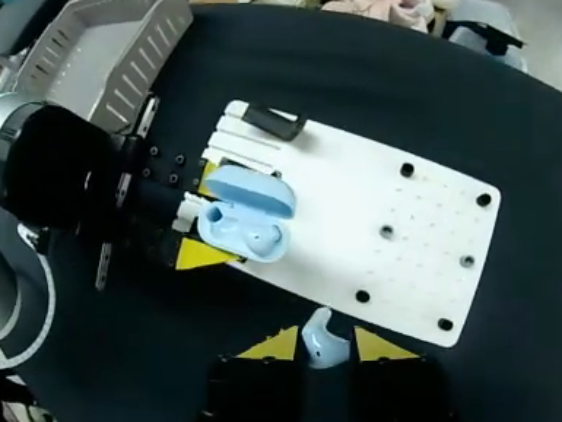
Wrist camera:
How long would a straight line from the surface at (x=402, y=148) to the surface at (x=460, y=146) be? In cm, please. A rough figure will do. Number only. 6
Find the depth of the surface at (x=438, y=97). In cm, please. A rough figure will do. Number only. 28
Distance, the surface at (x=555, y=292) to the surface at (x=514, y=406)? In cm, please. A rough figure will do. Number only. 13
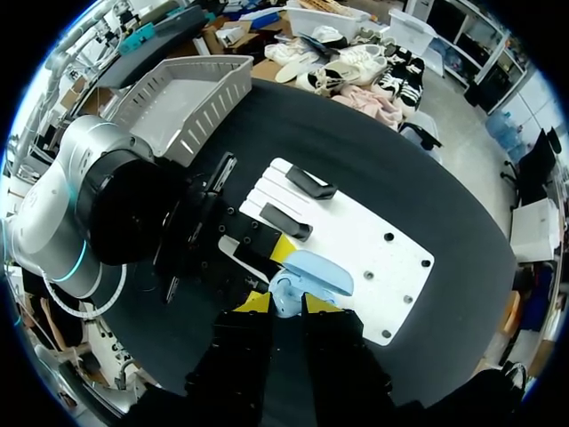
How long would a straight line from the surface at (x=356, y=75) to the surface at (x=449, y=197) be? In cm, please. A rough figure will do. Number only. 58
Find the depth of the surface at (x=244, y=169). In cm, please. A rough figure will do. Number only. 28
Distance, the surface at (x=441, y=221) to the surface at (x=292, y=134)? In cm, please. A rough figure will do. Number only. 30
